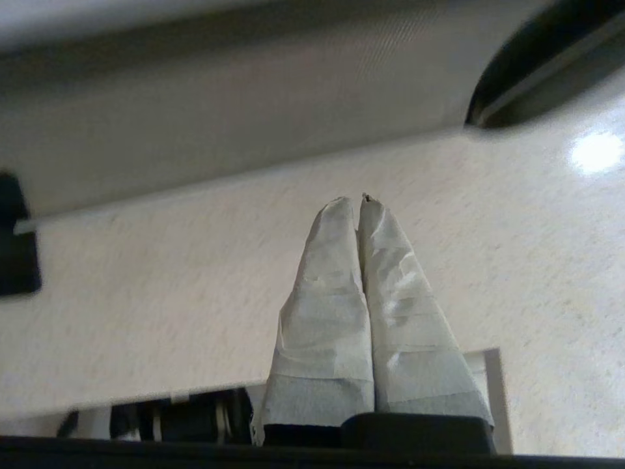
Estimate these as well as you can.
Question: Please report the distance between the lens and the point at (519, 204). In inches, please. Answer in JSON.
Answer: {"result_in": 14.6}

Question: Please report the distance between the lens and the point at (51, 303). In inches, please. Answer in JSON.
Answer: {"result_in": 13.4}

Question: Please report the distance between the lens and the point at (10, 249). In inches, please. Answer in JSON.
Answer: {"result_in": 13.2}

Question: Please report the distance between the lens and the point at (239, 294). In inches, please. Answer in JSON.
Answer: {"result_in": 13.9}

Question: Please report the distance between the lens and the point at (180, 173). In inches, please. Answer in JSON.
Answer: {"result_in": 12.7}

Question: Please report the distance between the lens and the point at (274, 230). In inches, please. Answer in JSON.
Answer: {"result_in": 13.9}

